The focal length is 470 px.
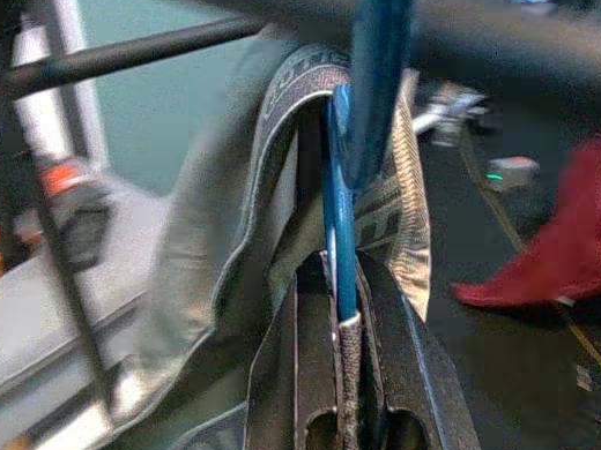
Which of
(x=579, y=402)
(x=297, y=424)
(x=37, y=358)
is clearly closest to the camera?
(x=297, y=424)

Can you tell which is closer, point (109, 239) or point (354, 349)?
point (354, 349)

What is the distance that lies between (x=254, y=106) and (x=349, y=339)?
0.241 feet

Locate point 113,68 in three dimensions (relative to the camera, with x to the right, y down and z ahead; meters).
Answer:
(-0.114, -0.095, 0.278)

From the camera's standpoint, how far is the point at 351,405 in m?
0.074

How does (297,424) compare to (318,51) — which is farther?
(318,51)

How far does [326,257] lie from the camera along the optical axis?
90mm

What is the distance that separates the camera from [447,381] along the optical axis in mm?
74

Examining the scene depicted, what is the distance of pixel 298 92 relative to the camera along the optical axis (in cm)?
10.2

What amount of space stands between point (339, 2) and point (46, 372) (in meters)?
0.870

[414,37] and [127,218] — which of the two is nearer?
[414,37]

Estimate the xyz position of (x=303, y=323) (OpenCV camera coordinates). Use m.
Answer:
(0.000, 0.016, 0.078)

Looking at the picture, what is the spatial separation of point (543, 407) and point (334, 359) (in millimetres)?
1096

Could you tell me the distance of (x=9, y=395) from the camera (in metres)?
0.750

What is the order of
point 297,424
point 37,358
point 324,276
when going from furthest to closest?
point 37,358
point 324,276
point 297,424

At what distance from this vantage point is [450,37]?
0.084 metres

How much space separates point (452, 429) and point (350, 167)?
4.4 centimetres

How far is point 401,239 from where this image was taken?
0.403 ft

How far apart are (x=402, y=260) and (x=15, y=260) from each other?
0.813 meters

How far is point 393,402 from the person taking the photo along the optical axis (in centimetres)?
7.0

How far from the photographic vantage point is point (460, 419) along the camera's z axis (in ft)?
0.229

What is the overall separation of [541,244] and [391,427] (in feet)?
3.652

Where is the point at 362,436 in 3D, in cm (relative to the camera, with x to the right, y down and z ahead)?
(0.9, 3.2, 7.3)
